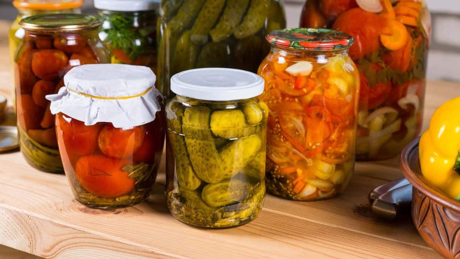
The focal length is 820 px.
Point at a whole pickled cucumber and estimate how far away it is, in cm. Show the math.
Location: (181, 153)
Opposite edges: (173, 103), (189, 189)
Size in pixels = sqrt((189 - 173)^2 + (189 - 103)^2) = 87 px
Real size ≈ 7.9 cm
Distance = focal length * real size / size in pixels = 820 * 7.9 / 87 = 74.5 cm
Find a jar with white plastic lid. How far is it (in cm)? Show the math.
Location: (216, 147)
Opposite edges: (214, 227), (217, 68)
Size in pixels = sqrt((217 - 214)^2 + (227 - 68)^2) = 159 px
Real size ≈ 14.1 cm
Distance = focal length * real size / size in pixels = 820 * 14.1 / 159 = 72.7 cm
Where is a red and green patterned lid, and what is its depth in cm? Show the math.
Location: (310, 39)
Opposite edges: (266, 37), (354, 41)
Size in pixels = sqrt((354 - 266)^2 + (41 - 37)^2) = 88 px
Real size ≈ 8.2 cm
Distance = focal length * real size / size in pixels = 820 * 8.2 / 88 = 76.4 cm
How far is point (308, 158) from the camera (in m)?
0.78
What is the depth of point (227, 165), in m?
0.72
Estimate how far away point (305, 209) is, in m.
0.79
